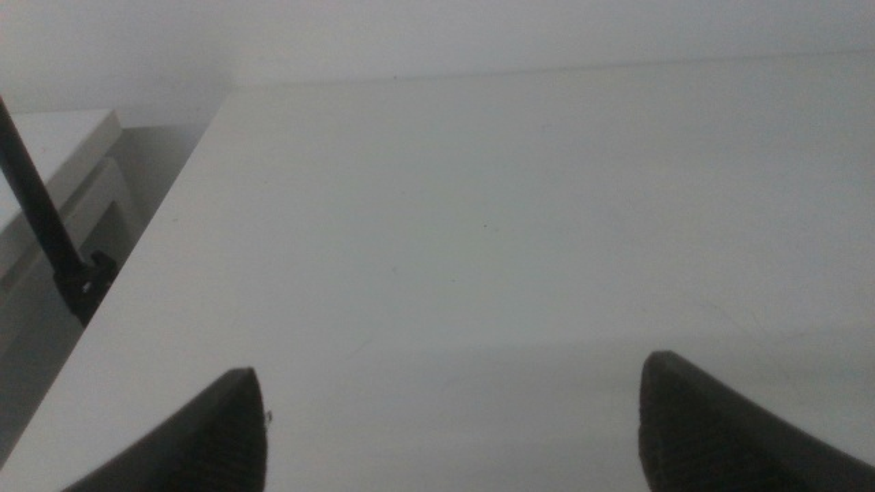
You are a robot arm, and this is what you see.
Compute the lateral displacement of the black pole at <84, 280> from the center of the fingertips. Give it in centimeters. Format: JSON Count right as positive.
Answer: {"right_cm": -26.5}
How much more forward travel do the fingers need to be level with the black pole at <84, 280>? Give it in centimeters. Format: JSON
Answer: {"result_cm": 32.3}
